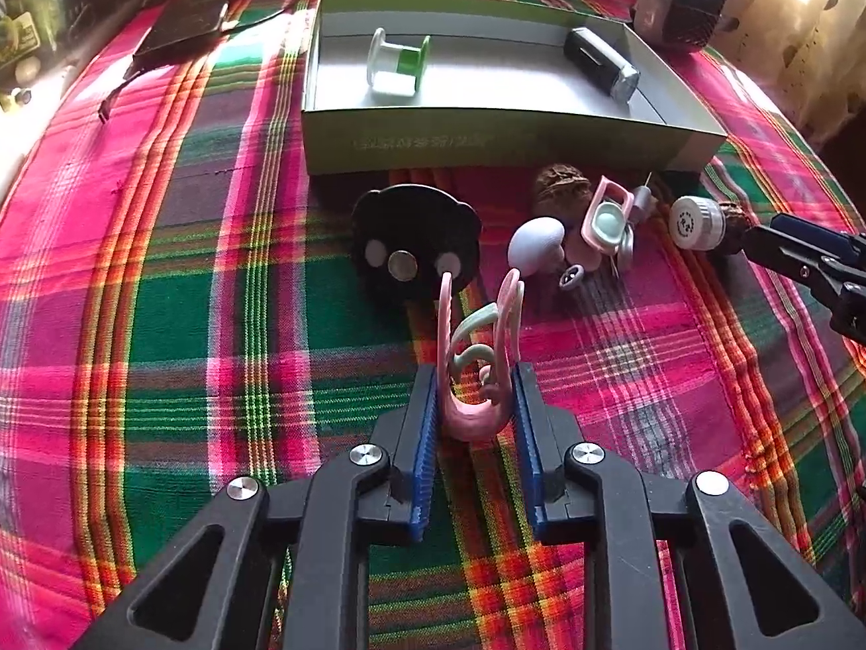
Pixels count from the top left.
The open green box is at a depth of 18.1 centimetres.
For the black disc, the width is 4.6 centimetres.
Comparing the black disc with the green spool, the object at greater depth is the green spool.
